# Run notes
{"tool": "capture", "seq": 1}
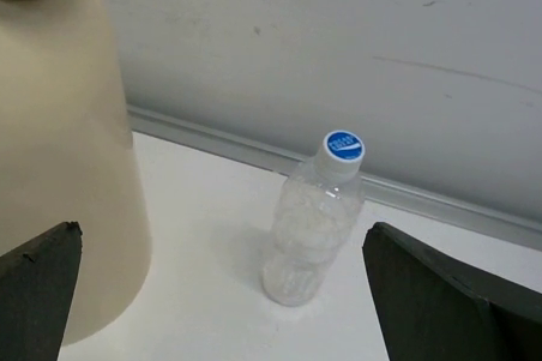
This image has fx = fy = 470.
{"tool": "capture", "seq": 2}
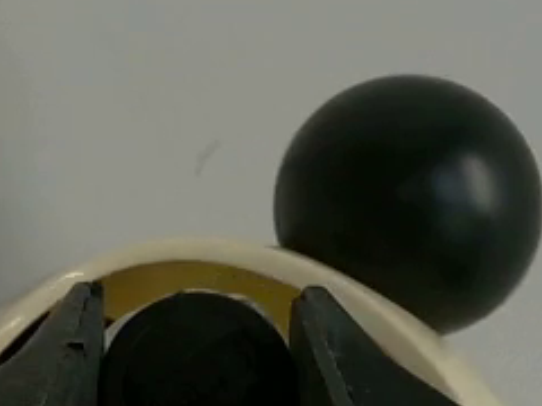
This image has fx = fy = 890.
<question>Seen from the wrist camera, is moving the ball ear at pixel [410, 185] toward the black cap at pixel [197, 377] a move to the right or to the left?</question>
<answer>left</answer>
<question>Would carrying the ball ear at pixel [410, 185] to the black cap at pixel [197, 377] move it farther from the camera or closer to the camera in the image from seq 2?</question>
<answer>closer</answer>
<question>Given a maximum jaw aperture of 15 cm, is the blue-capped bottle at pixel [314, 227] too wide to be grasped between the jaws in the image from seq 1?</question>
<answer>nope</answer>
